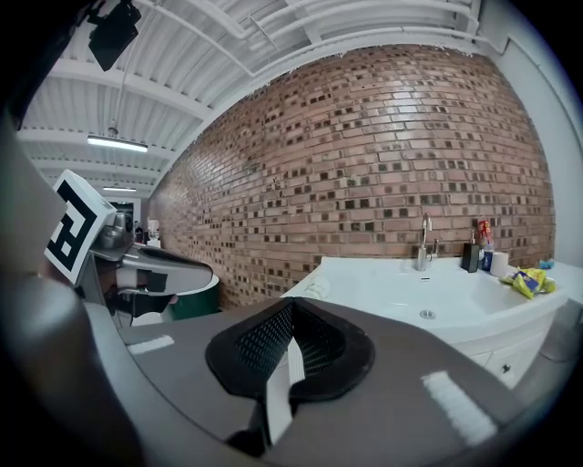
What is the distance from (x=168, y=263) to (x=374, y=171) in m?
0.838

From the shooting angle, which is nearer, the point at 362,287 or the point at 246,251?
the point at 362,287

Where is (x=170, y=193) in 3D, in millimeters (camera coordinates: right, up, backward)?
(-2494, 741, -2209)

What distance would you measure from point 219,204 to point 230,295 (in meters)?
0.905

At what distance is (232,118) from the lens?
121.6cm

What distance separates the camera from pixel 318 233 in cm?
79.3

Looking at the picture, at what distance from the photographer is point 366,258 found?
2.180 ft

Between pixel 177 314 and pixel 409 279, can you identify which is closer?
pixel 409 279

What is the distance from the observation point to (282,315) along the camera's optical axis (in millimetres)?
83

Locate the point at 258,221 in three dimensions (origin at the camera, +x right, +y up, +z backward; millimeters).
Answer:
(-260, 67, -1013)

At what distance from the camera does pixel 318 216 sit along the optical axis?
2.592ft

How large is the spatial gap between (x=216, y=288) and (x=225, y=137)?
1595 millimetres

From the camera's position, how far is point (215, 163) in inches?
52.13

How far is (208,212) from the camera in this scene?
1.376m

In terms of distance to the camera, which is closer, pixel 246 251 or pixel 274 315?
pixel 274 315

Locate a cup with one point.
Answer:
(316, 289)

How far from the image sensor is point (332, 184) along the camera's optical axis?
0.743m

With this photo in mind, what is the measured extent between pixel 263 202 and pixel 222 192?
0.563m
